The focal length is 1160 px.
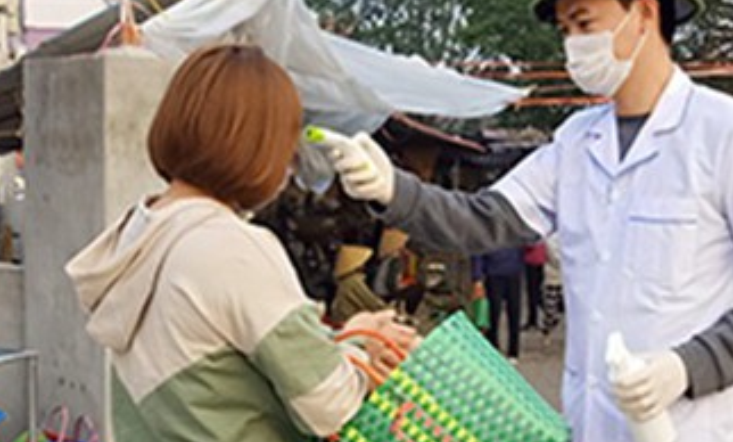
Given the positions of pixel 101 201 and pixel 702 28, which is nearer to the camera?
pixel 101 201

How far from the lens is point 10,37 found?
2273 centimetres

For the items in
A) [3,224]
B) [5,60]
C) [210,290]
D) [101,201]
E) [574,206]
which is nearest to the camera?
[210,290]

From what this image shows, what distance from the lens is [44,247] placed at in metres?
5.58

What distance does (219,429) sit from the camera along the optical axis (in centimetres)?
198

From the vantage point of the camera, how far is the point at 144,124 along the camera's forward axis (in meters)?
5.37

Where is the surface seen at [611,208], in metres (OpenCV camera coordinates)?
(0.48, -0.02, 2.26)

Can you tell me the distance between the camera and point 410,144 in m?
12.2

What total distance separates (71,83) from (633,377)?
4071mm

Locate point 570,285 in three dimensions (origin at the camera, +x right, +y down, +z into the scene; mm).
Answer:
(423, 135, 2376)

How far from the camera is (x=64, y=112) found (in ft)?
18.1

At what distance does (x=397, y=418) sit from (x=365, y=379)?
100 millimetres

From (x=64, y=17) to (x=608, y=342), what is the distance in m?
52.8

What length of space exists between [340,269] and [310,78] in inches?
49.5

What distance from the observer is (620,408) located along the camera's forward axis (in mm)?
2069

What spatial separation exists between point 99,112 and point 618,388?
377cm

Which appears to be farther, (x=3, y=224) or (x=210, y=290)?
(x=3, y=224)

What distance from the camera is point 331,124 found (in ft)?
25.4

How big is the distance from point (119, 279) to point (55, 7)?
5251 centimetres

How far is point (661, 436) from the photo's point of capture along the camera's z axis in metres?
2.04

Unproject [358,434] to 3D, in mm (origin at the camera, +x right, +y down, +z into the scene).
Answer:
(-13, 366, 1986)

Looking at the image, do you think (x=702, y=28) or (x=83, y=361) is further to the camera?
(x=702, y=28)

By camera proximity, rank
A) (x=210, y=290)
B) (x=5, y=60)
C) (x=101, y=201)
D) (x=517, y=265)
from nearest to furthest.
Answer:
(x=210, y=290)
(x=101, y=201)
(x=517, y=265)
(x=5, y=60)
